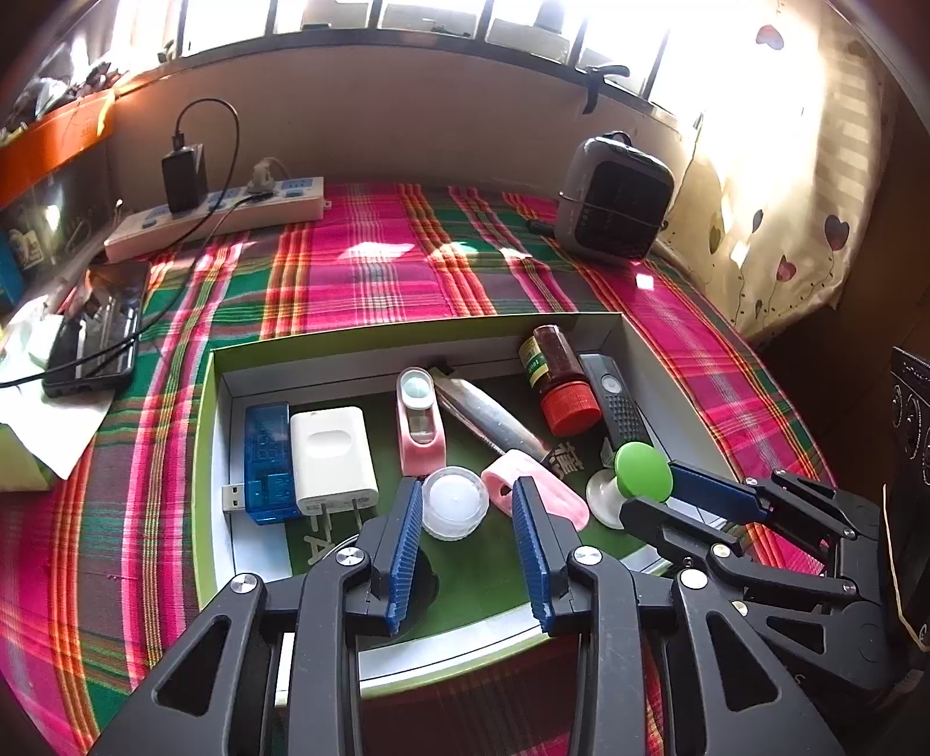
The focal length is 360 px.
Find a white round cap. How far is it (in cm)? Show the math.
Pixel: (455, 502)
Opposite edges: (455, 466), (455, 540)
Size in the image = 540 - 466 = 74 px
Actual size ≈ 3.0 cm
Depth = focal length × actual size / size in the image = 360 × 3.0 / 74 = 14.6 cm
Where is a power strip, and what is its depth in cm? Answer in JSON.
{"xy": [221, 218], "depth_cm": 23.4}
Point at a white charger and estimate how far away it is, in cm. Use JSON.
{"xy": [332, 460], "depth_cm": 13.1}
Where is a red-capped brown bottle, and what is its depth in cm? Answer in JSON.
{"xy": [558, 378], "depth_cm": 17.4}
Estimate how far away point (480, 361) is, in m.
0.198
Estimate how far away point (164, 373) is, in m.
0.159
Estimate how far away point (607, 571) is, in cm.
6.9
